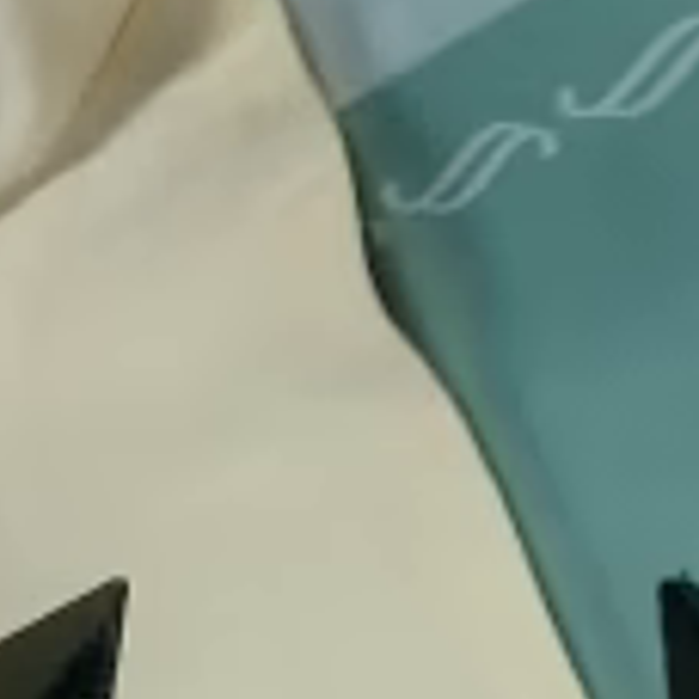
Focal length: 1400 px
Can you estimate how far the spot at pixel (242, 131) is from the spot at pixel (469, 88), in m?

0.048 m

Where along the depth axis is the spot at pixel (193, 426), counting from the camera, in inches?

11.2 in

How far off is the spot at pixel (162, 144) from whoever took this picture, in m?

0.271 m

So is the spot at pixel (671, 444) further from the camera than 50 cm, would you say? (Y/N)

N

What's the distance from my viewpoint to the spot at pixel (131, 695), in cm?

31.4 cm

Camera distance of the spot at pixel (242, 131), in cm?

26.1 cm

